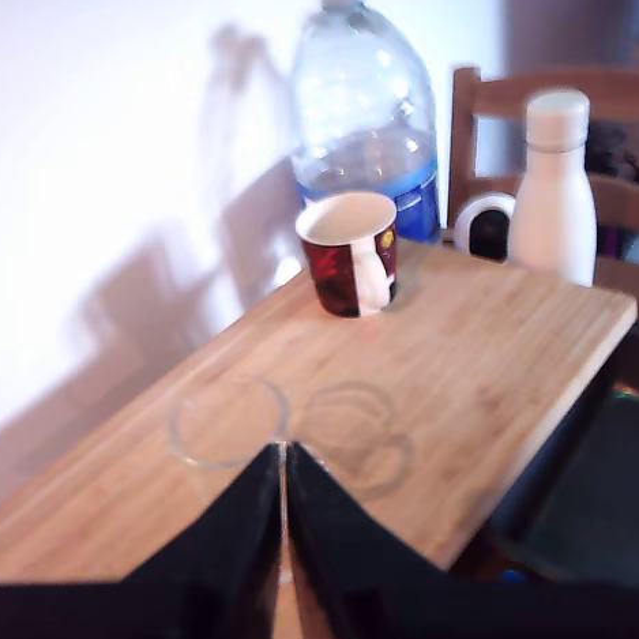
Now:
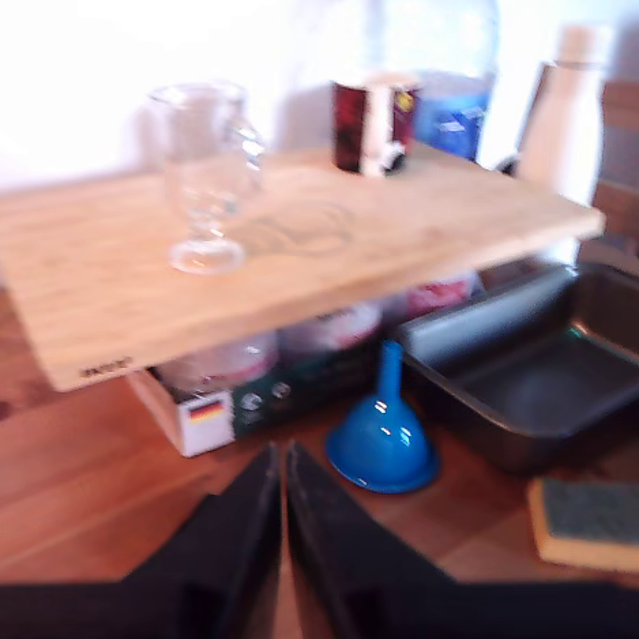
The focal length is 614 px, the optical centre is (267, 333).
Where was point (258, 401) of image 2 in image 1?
out of view
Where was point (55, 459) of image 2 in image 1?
out of view
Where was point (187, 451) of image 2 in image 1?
out of view
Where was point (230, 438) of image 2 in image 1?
out of view
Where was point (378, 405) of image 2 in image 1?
out of view
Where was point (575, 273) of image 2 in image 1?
hidden
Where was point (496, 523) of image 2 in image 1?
out of view
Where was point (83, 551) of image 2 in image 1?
out of view
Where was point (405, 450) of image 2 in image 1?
out of view
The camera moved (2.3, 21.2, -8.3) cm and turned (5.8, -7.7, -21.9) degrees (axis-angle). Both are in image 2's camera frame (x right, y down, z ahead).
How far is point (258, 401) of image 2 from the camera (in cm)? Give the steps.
In image 1: out of view, so can't triangulate
Depth: about 45.9 cm
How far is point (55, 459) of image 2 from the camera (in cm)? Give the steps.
In image 1: out of view, so can't triangulate
Depth: about 47.4 cm
